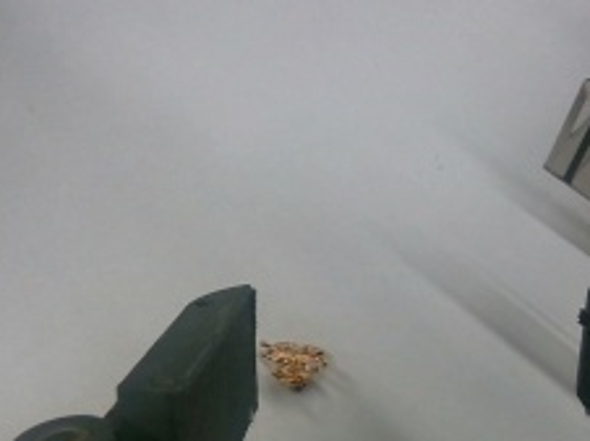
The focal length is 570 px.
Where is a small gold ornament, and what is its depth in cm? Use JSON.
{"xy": [293, 361], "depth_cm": 15.0}
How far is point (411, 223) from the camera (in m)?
0.179
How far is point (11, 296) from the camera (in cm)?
16.0
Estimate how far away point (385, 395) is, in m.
0.151
